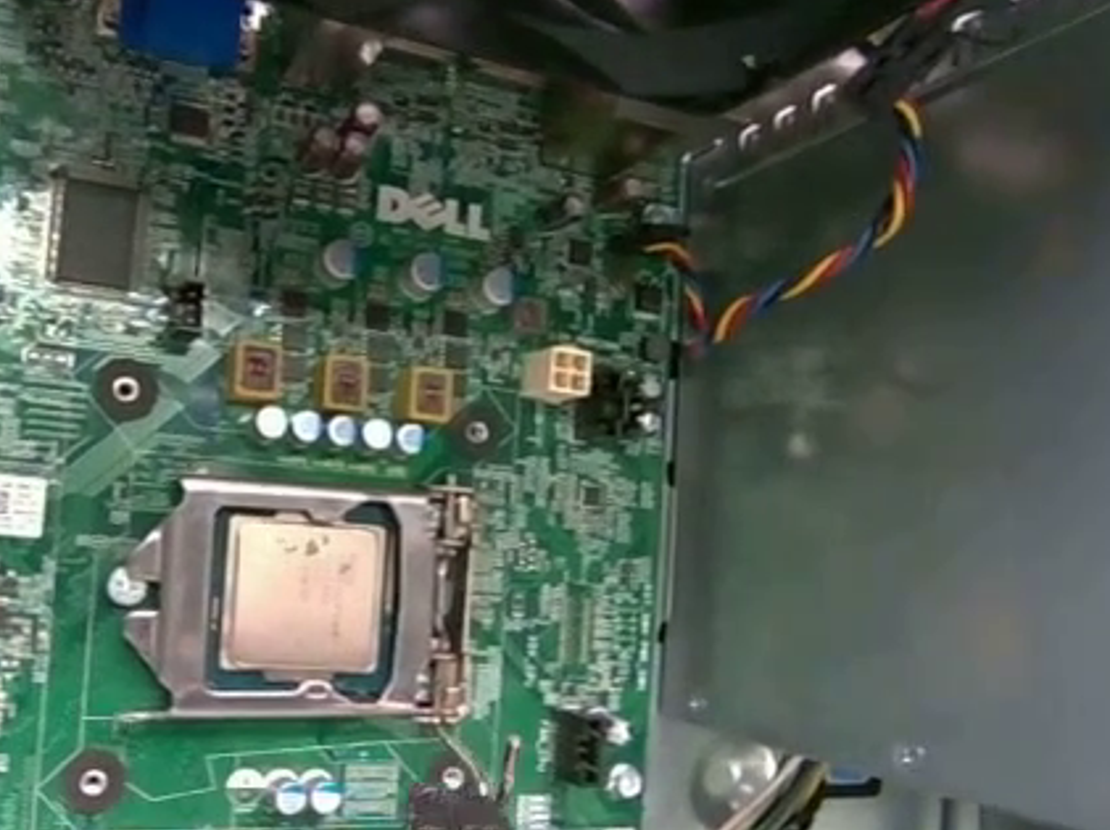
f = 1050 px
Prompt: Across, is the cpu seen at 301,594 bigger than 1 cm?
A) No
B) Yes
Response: B

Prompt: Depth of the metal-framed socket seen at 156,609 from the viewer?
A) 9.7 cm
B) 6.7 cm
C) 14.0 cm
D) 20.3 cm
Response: D

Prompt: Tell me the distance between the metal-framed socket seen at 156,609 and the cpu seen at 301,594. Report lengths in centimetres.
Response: 2.8 cm

